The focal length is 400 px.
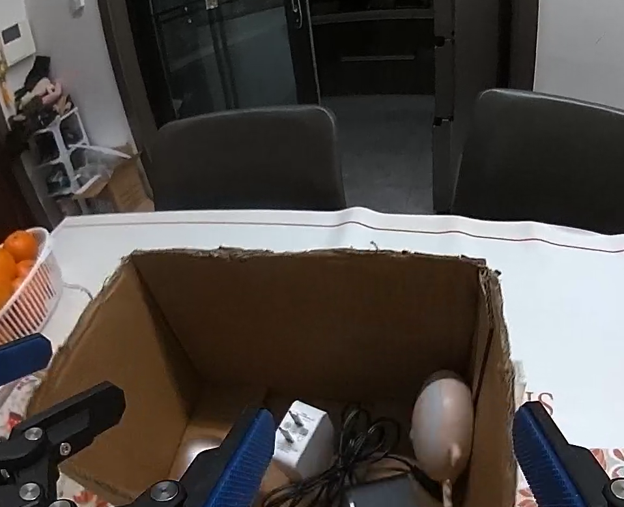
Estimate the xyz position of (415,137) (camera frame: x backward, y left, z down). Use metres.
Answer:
(-2.383, -0.617, -0.734)

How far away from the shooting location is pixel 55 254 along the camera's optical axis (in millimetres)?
633

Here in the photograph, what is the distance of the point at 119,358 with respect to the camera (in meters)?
0.242

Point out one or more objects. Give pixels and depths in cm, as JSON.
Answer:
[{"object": "white plug", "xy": [308, 435], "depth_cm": 22.3}, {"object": "pink toy", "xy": [441, 422], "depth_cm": 19.6}]

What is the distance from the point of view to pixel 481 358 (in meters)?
0.182

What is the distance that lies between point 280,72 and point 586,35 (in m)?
1.037

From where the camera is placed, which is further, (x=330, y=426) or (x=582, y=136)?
(x=582, y=136)

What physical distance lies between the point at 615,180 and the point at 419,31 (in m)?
2.646

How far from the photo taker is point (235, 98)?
151.4 cm

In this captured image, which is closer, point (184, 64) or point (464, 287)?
point (464, 287)

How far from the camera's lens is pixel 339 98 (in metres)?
3.237

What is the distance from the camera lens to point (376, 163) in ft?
7.112

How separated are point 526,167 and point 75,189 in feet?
5.816

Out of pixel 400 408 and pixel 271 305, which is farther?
pixel 400 408

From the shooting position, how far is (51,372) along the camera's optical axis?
0.186m

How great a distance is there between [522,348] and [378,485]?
18.7 centimetres

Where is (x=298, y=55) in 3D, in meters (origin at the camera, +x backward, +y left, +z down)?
(-1.301, 0.075, -0.697)

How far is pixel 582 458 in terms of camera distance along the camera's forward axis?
2.55 inches
